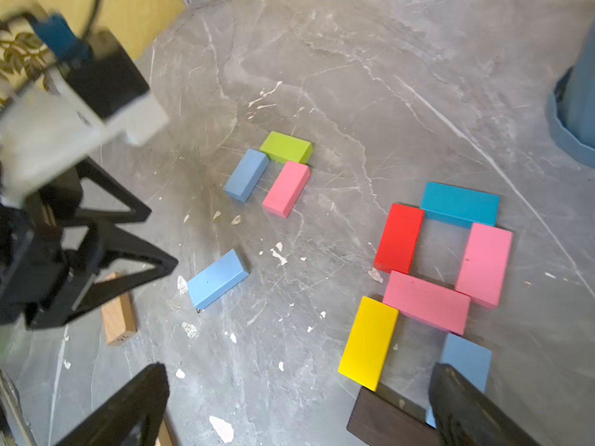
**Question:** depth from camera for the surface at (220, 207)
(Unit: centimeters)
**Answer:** 33.8

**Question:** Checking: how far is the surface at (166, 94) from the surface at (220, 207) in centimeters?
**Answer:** 26.9

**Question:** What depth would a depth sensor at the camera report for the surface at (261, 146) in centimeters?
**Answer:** 34.5

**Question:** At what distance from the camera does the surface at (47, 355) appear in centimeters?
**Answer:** 31.2

